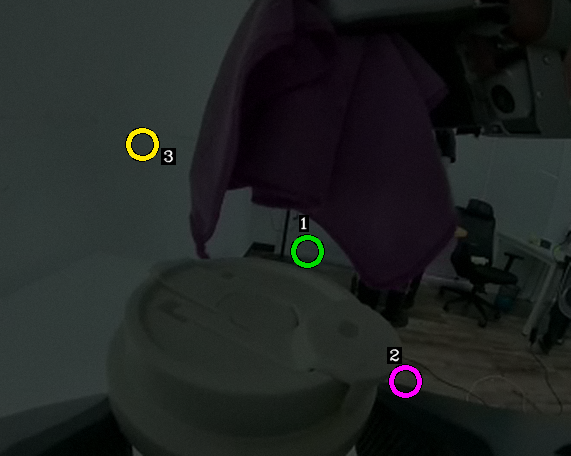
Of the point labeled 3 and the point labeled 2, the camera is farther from the point labeled 2.
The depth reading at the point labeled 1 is 285.5 centimetres.
